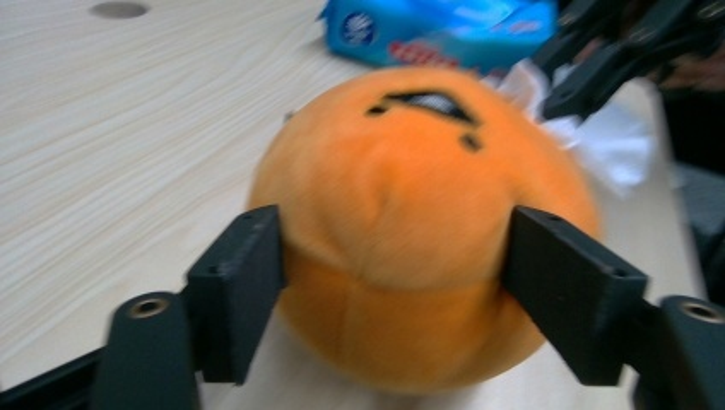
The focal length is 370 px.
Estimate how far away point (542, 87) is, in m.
0.15
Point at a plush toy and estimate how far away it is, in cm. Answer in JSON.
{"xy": [419, 231], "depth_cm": 7.9}
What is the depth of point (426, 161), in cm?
8.3
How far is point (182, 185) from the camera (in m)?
0.21
